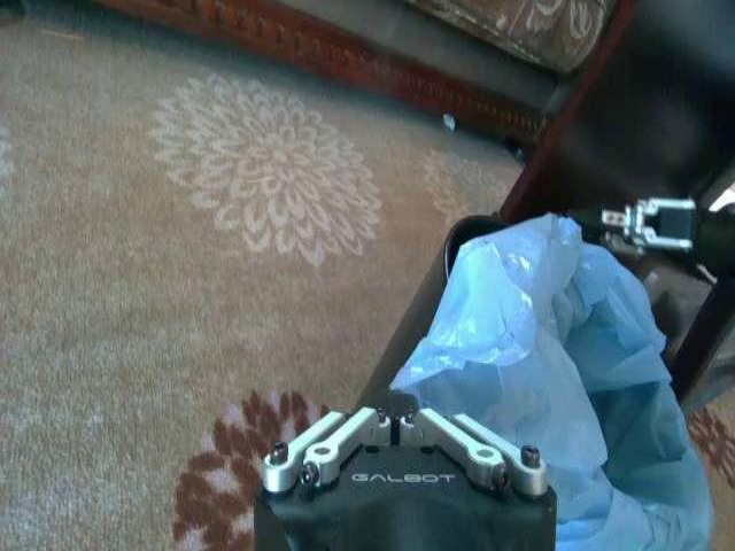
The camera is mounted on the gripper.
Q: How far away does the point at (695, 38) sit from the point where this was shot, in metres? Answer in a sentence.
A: Measured from the camera, the point at (695, 38) is 0.611 metres away.
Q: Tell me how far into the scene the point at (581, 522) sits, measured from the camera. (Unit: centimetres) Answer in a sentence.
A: The camera sees the point at (581, 522) at a depth of 20.0 centimetres.
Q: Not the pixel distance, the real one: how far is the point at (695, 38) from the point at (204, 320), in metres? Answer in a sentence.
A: The direct distance between the point at (695, 38) and the point at (204, 320) works out to 0.826 metres.
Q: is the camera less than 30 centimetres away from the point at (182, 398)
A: no
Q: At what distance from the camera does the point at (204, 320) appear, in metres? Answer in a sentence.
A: The z-distance from the camera to the point at (204, 320) is 0.471 metres.
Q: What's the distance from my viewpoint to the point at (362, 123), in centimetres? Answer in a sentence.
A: From where the picture was taken, the point at (362, 123) is about 99.3 centimetres away.
